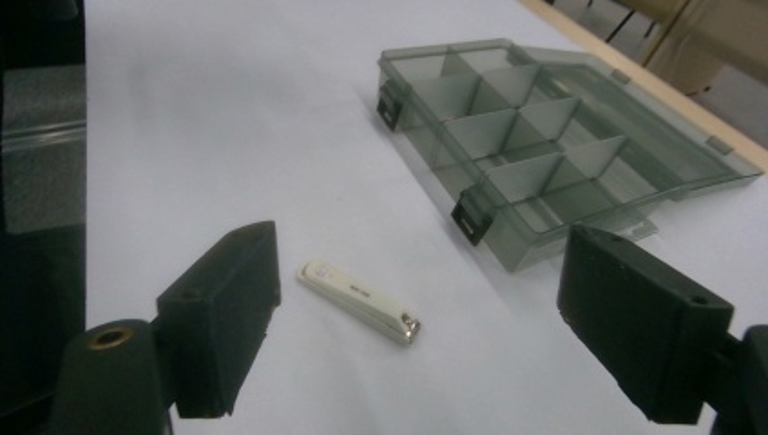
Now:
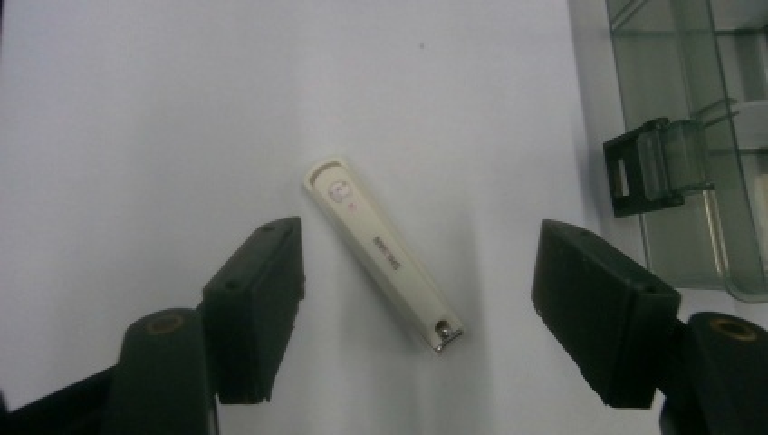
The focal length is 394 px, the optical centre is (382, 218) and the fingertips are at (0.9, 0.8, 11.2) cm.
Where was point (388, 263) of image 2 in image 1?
[362, 295]
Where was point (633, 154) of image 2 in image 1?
[464, 212]
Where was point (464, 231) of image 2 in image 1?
[398, 277]
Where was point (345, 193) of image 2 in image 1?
[325, 270]
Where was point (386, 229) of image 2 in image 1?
[355, 281]
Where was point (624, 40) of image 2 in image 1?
[439, 172]
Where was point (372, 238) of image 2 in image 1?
[348, 286]
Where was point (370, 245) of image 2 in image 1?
[348, 289]
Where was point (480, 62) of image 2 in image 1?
[373, 197]
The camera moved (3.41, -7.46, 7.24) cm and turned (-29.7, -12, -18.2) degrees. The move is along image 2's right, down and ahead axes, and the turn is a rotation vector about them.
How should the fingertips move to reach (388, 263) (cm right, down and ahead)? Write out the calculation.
Match in image 1: (362, 295)
Lens distortion: small
Corrected for the turn = (362, 295) rotated by (29.7, 12, 18.2) degrees = (456, 91)
Shift in y = 91 - 263 = -172 px
Pixels from centre = 91 - 218 = -127 px
Depth = (focal length * move down - pixels from centre * move ahead) / shift = (394 * (-7.46) - (-127) * 7.24) / (-172) = (-2939.24 - (-919.48)) / (-172) = -2019.76 / (-172) = 11.7 cm
Right of the camera = (x - centre x) * depth / focal length = (388 - 382) * 11.7 / 394 = 0.2 cm
Down from the camera = (y - centre y) * depth / focal length = (263 - 218) * 11.7 / 394 = 1.3 cm
Offset = (right, down, depth) - fingertips = (0.2, 1.3, 11.7) - (0.9, 0.8, 11.2) = (-0.7, 0.5, 0.5) cm
Between the fingers? yes
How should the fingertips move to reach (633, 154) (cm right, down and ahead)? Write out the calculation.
Match in image 1: (464, 212)
Lens distortion: small
Corrected for the turn = (464, 212) rotated by (29.7, 12, 18.2) degrees = (610, 29)
Shift in y = 29 - 154 = -125 px
Pixels from centre = 29 - 218 = -189 px
Depth = (focal length * move down - pixels from centre * move ahead) / shift = (394 * (-7.46) - (-189) * 7.24) / (-125) = (-2939.24 - (-1368.36)) / (-125) = -1570.88 / (-125) = 12.6 cm
Right of the camera = (x - centre x) * depth / focal length = (633 - 382) * 12.6 / 394 = 8.0 cm
Down from the camera = (y - centre y) * depth / focal length = (154 - 218) * 12.6 / 394 = -2.0 cm
Offset = (right, down, depth) - fingertips = (8.0, -2.0, 12.6) - (0.9, 0.8, 11.2) = (7.1, -2.8, 1.4) cm
Between the fingers? no
